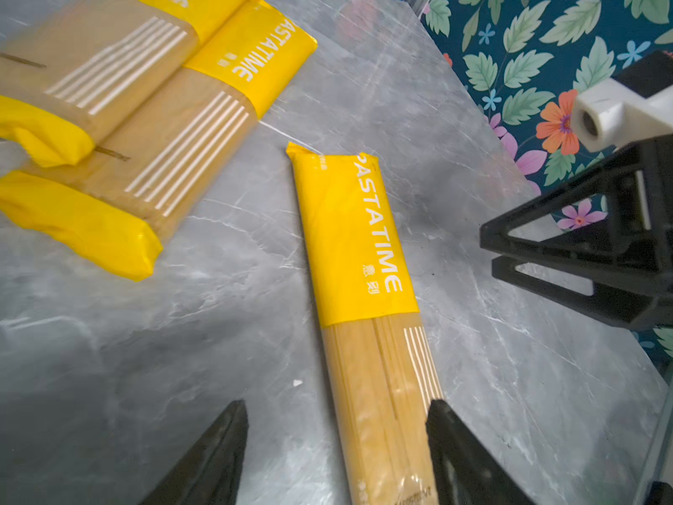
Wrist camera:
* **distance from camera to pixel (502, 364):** 25.9 cm
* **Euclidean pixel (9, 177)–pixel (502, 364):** 37.1 cm
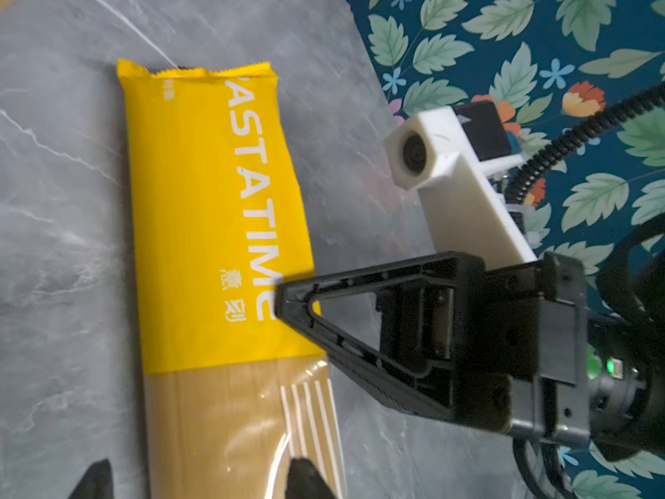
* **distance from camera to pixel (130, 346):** 17.6 cm
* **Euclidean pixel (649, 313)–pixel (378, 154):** 31.1 cm
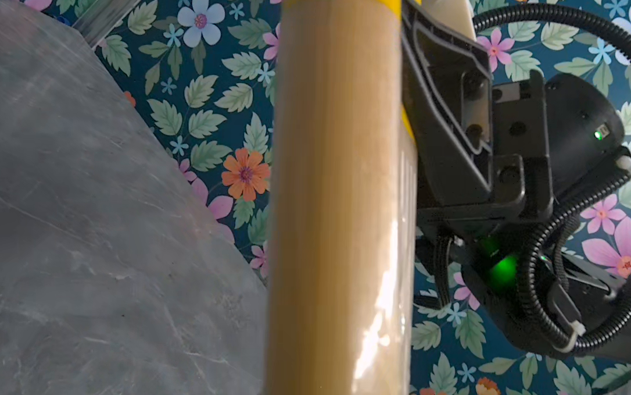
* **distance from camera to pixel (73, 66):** 56.6 cm
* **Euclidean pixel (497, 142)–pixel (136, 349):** 31.8 cm
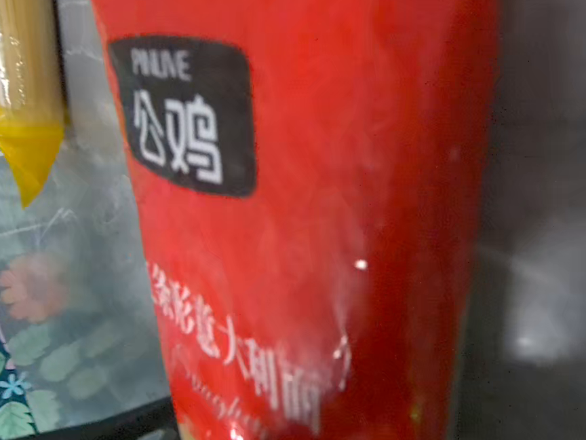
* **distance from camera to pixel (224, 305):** 7.9 cm
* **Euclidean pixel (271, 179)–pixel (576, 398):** 5.5 cm
